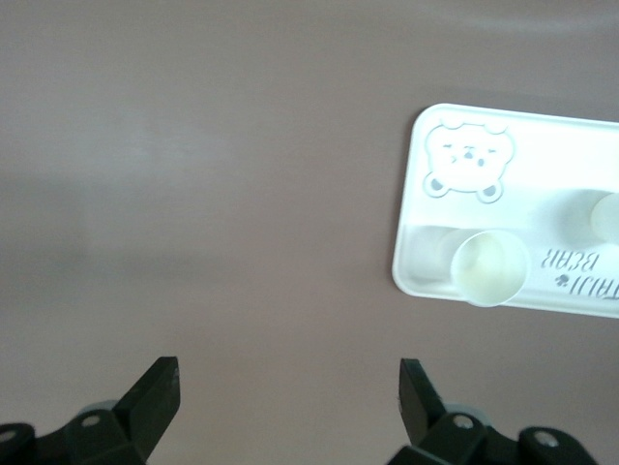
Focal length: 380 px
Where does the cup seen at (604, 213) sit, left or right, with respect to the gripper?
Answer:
right
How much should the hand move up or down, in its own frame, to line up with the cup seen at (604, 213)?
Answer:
6.6 centimeters up
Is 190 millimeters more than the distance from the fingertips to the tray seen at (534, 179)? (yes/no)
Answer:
no
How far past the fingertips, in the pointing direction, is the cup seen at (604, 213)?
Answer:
26.1 centimeters
